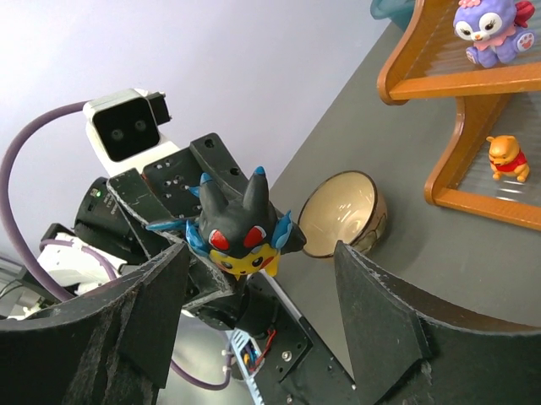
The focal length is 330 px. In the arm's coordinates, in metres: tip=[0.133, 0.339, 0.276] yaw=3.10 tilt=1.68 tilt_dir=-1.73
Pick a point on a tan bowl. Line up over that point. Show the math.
Tan bowl: pixel (342, 212)
Going straight down, the gripper lands at: (262, 250)
Error right in the picture ≈ -0.069 m (measured in the arm's xy plane; from this camera angle, the point appears right of the landing spot)
Error up in the picture ≈ 0.252 m
Picture right, in the arm's axes = (cos(yaw), sin(yaw)) = (cos(3.10), sin(3.10)) = (-0.999, 0.042)
Picture up, in the arm's axes = (-sin(yaw), cos(yaw)) = (-0.042, -0.999)
Move = error right · picture right + error up · picture up = -0.069 · (-0.999, 0.042) + 0.252 · (-0.042, -0.999) = (0.058, -0.255) m
Goal = tip + move = (0.133, 0.339) + (0.058, -0.255) = (0.191, 0.084) m
Length of the move = √(0.058² + (-0.255)²) = 0.262 m
Lined up before moving (within 0.02 m)? 0.262 ≥ 0.02, so no
